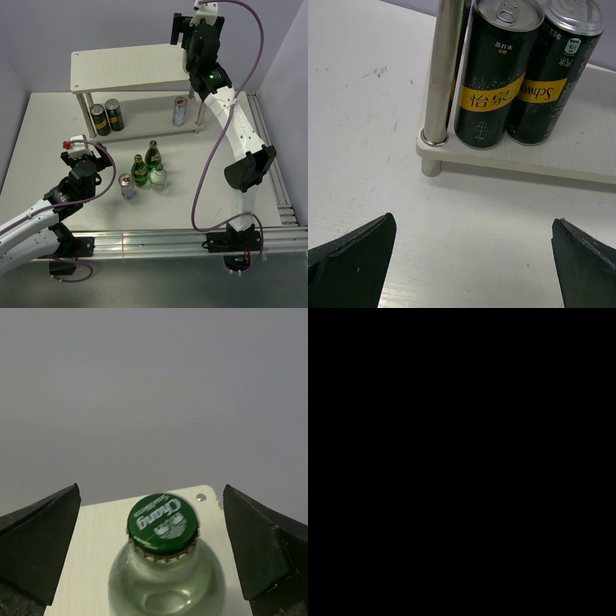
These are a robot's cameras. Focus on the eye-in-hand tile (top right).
**With respect to the gripper, is the leg at column 441, row 70 located on the left or on the right?
[a] right
[b] left**
b

**how far forward must the claw go to be level with the leg at column 441, row 70
[a] 0.069m
[b] 0.319m
[c] 0.149m**
c

